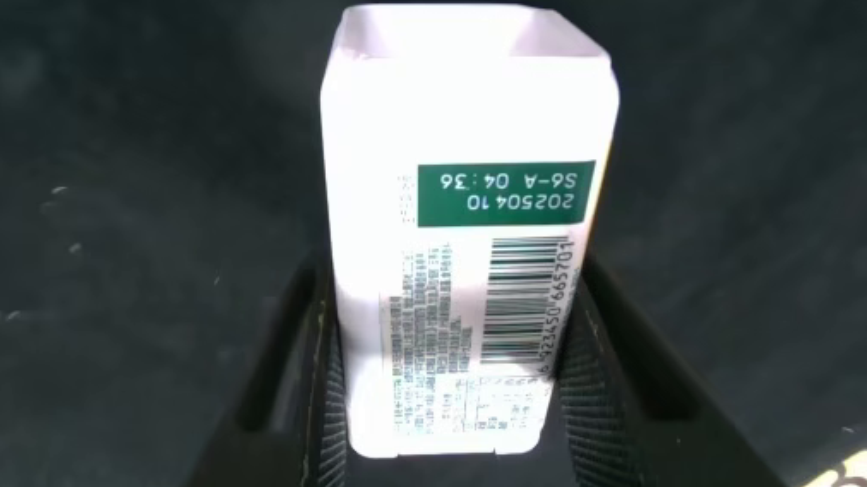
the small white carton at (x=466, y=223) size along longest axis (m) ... 0.087
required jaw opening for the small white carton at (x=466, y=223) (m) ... 0.041
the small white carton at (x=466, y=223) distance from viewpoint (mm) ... 87
